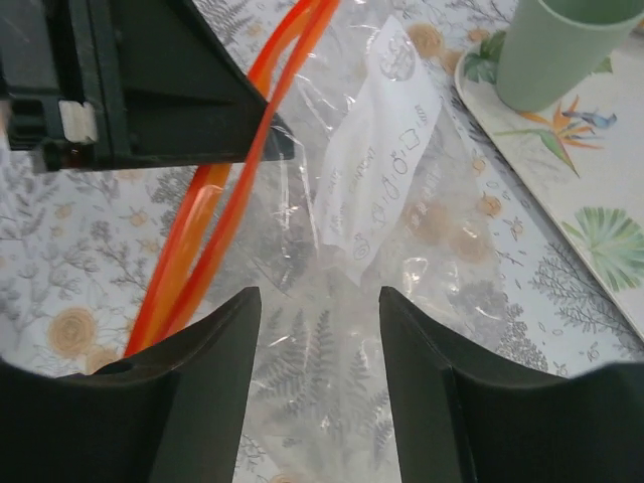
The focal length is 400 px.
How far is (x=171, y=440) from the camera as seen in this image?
0.065 m

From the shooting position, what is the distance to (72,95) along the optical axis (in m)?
0.103

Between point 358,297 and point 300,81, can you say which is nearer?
point 358,297

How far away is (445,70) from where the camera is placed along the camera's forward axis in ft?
1.202

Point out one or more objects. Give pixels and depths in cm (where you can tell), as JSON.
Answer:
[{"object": "bag", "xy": [403, 201]}, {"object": "cup", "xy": [564, 51], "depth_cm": 26.6}]

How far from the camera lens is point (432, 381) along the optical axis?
0.077 m

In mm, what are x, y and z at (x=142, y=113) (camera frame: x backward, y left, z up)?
(-126, 58, 43)

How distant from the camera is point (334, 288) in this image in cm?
31.9

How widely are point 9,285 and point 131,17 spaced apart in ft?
1.017

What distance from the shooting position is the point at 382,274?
32.1 cm

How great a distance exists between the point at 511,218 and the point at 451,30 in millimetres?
195

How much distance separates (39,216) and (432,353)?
0.381 metres

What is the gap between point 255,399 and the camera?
30.0 cm

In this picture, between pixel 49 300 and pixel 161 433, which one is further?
pixel 49 300

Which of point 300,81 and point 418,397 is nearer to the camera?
point 418,397

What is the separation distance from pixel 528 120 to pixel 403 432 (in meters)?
0.328

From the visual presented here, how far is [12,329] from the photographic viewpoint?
0.320 metres

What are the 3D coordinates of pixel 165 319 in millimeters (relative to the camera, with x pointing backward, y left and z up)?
(-140, 56, -26)
